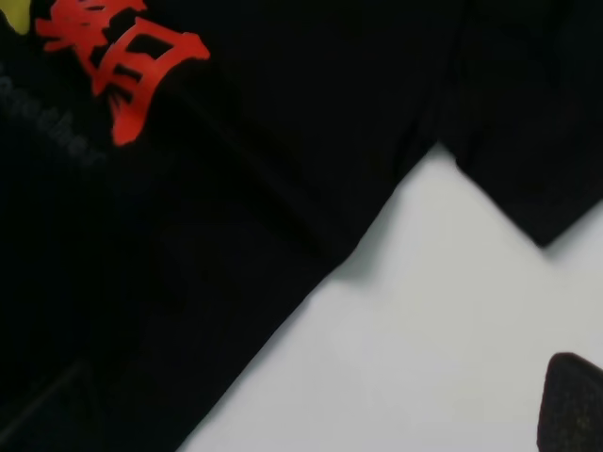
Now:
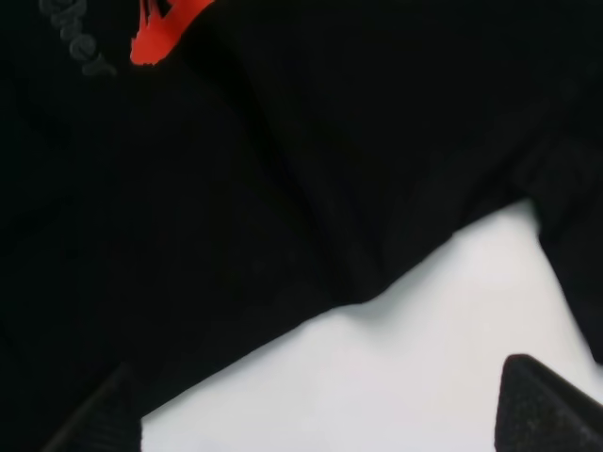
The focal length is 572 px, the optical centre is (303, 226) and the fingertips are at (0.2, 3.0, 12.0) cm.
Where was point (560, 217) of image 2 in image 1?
[467, 146]
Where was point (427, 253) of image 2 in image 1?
[378, 209]
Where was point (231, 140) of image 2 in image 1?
[208, 177]
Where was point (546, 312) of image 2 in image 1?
[486, 220]
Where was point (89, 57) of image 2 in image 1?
[84, 152]
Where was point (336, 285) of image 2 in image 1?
[320, 257]
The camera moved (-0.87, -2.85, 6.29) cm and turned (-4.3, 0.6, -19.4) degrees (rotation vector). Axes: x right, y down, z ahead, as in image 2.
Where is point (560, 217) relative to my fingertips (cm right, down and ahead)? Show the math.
Match in image 1: (467, 146)
Lens distortion: small
Corrected for the turn = (467, 146) rotated by (4.3, -0.6, 19.4) degrees = (487, 162)
Shift in x = 487 − 560 = -73 px
Pixels from centre = 487 − 303 = 184 px
Depth = (focal length × move right − pixels from centre × move ahead) / shift = (572 × (-0.87) − 184 × 6.29) / (-73) = (-497.64 − 1157.36) / (-73) = -1655 / (-73) = 22.7 cm
Right of the camera = (x − centre x) × depth / focal length = (560 − 303) × 22.7 / 572 = 10.2 cm
Down from the camera = (y − centre y) × depth / focal length = (217 − 226) × 22.7 / 572 = -0.4 cm
Offset = (right, down, depth) − fingertips = (10.2, -0.4, 22.7) − (0.2, 3.0, 12.0) = (10.0, -3.4, 10.7) cm
Between the fingers? no
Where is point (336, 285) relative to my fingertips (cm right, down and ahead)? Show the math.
Match in image 1: (320, 257)
Lens distortion: small
Corrected for the turn = (320, 257) rotated by (4.3, -0.6, 19.4) degrees = (310, 218)
Shift in y = 218 − 285 = -67 px
Pixels from centre = 218 − 226 = -8 px
Depth = (focal length × move down − pixels from centre × move ahead) / shift = (572 × (-2.85) − (-8) × 6.29) / (-67) = (-1630.2 − (-50.32)) / (-67) = -1579.88 / (-67) = 23.6 cm
Right of the camera = (x − centre x) × depth / focal length = (336 − 303) × 23.6 / 572 = 1.4 cm
Down from the camera = (y − centre y) × depth / focal length = (285 − 226) × 23.6 / 572 = 2.4 cm
Offset = (right, down, depth) − fingertips = (1.4, 2.4, 23.6) − (0.2, 3.0, 12.0) = (1.2, -0.6, 11.6) cm
Between the fingers? no
